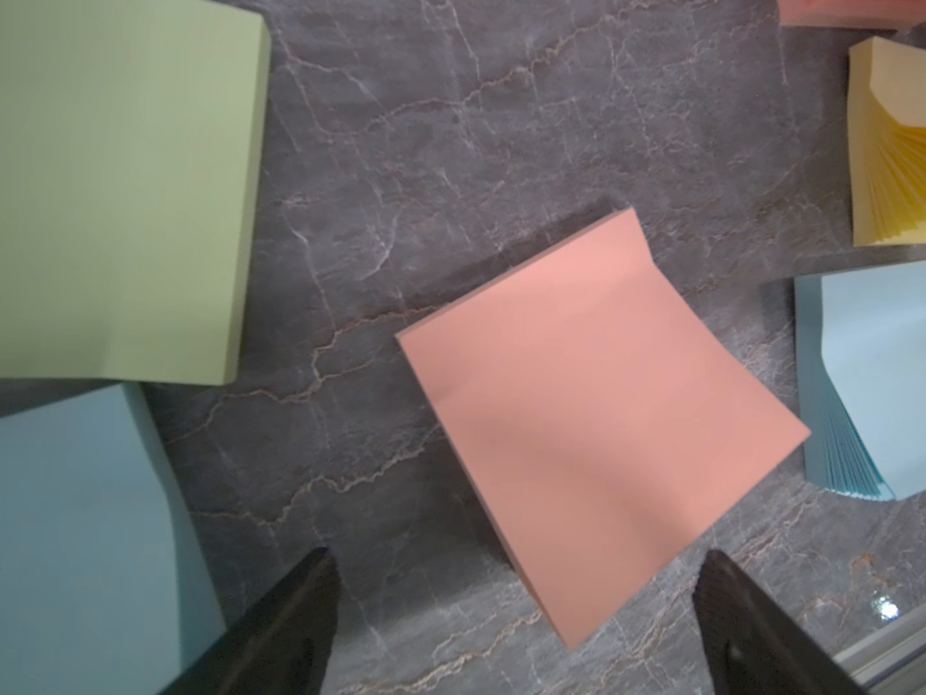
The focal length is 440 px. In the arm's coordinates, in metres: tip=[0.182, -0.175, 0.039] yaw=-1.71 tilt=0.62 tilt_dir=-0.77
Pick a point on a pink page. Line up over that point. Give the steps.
Pink page: pixel (612, 428)
Where the gripper would land: (469, 519)
Offset right in the picture ≈ 0.030 m
Offset up in the picture ≈ 0.026 m
Picture right, in the arm's axes = (cos(yaw), sin(yaw)) = (cos(-1.71), sin(-1.71)) = (-0.139, -0.990)
Picture up, in the arm's axes = (-sin(yaw), cos(yaw)) = (0.990, -0.139)
Move = offset right × picture right + offset up × picture up = 0.030 × (-0.139, -0.990) + 0.026 × (0.990, -0.139) = (0.022, -0.033) m
Target = tip + move = (0.182, -0.175) + (0.022, -0.033) = (0.204, -0.208) m
Length of the move = √(0.022² + (-0.033)²) = 0.040 m
Lined up before the move (within 0.02 m)? 0.040 ≥ 0.02, so no
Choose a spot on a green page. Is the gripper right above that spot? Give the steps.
Green page: pixel (70, 89)
Where the gripper would land: (469, 519)
Offset right in the picture ≈ -0.082 m
Offset up in the picture ≈ 0.093 m
Picture right, in the arm's axes = (cos(yaw), sin(yaw)) = (cos(-1.71), sin(-1.71)) = (-0.139, -0.990)
Picture up, in the arm's axes = (-sin(yaw), cos(yaw)) = (0.990, -0.139)
Move = offset right × picture right + offset up × picture up = -0.082 × (-0.139, -0.990) + 0.093 × (0.990, -0.139) = (0.103, 0.068) m
Target = tip + move = (0.182, -0.175) + (0.103, 0.068) = (0.285, -0.107) m
Length of the move = √(0.103² + 0.068²) = 0.123 m
Lined up (within 0.02 m)? 0.123 ≥ 0.02, so no
